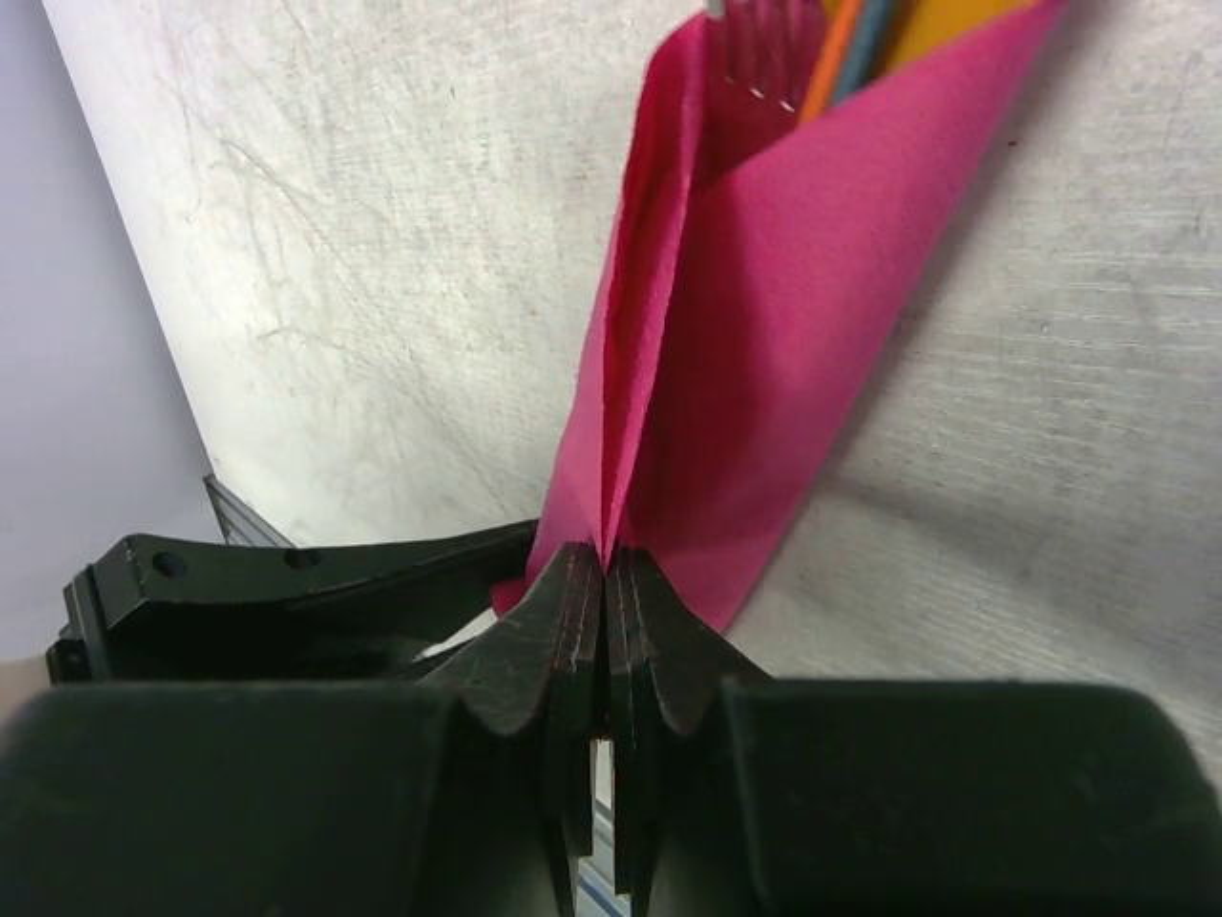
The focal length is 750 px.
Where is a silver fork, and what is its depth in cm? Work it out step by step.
Pixel: (766, 39)
Endpoints: (713, 55), (816, 55)
Size in pixels = 816 - 713 = 103 px
Physical size ≈ 1.8 cm
Distance from the camera = focal length · physical size / size in pixels = 750 · 1.8 / 103 = 13.1 cm
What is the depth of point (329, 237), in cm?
31.0
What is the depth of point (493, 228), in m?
0.22
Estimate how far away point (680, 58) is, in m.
0.13
